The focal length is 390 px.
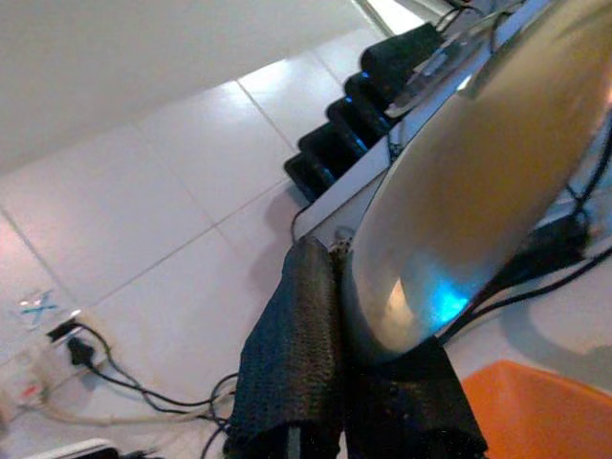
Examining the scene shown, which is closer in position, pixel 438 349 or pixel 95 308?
pixel 438 349

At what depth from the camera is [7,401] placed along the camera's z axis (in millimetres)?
575

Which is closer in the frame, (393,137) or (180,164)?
(393,137)

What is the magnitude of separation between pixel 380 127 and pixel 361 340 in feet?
1.948

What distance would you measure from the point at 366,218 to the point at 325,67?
106.6cm

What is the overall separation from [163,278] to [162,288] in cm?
1.8

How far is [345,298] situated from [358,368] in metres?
0.012

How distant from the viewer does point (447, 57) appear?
0.390 meters

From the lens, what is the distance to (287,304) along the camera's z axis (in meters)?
0.065

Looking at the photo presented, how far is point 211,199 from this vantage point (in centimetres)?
79.7

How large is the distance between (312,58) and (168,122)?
44.5 centimetres

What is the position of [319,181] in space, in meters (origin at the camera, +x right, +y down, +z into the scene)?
(0.033, -0.080, 0.773)

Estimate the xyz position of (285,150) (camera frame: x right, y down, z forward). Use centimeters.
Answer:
(-4.3, -16.6, 90.7)

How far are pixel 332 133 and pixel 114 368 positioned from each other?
22.00 inches

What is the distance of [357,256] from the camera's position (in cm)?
6.8

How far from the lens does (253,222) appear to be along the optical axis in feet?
2.673

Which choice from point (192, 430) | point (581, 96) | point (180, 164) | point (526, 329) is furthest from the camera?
point (180, 164)

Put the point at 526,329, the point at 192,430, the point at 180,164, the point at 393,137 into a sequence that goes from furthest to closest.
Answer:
the point at 180,164 > the point at 192,430 > the point at 393,137 > the point at 526,329

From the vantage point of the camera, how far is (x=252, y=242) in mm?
799

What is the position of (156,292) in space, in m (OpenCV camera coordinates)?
(-0.267, 0.130, 0.692)

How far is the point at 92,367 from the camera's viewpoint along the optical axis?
61.5cm

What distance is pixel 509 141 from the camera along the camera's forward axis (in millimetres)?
62
